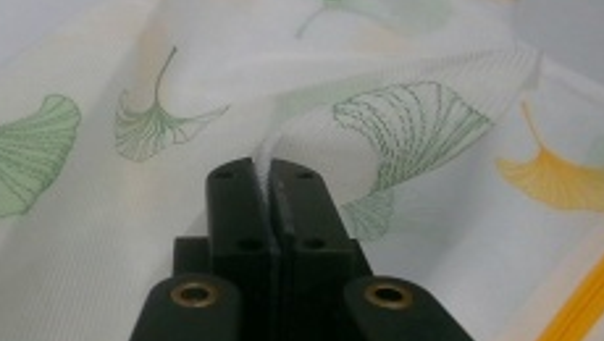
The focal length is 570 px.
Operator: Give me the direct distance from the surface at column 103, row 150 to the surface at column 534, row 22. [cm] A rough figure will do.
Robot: 24 centimetres
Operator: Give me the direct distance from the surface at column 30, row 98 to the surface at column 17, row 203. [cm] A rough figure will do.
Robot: 5 centimetres
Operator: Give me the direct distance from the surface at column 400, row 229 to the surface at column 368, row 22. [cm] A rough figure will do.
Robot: 12 centimetres
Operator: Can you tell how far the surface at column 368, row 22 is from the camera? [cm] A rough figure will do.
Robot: 29 centimetres
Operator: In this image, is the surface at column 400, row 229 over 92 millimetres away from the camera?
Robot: yes
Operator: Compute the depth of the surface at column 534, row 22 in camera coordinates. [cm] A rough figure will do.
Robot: 33 centimetres
